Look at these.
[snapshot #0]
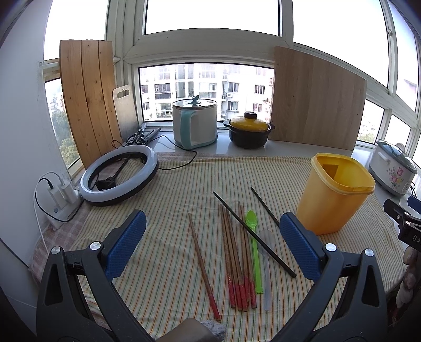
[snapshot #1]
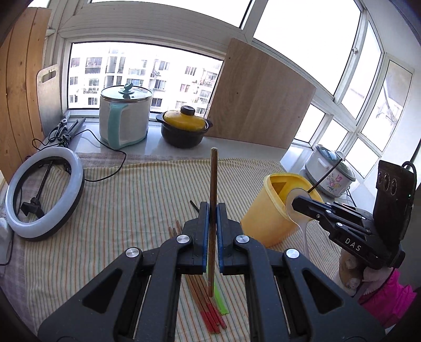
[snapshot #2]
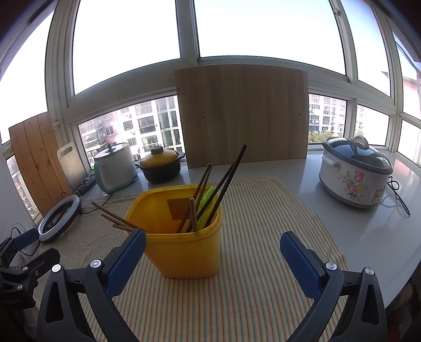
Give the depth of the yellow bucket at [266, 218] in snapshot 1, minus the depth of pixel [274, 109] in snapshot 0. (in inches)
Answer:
-13.1 inches
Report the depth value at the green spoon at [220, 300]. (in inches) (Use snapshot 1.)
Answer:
about 8.2 inches
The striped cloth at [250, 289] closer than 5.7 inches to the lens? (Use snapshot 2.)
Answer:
no
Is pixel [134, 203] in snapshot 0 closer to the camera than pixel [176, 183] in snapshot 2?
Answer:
yes
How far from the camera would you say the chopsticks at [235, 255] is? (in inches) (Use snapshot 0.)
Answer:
about 9.8 inches
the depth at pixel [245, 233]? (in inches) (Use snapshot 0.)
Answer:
about 11.4 inches
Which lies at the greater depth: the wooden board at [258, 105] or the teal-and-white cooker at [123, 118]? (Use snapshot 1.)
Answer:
the wooden board
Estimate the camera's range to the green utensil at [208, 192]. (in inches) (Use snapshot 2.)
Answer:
about 10.4 inches
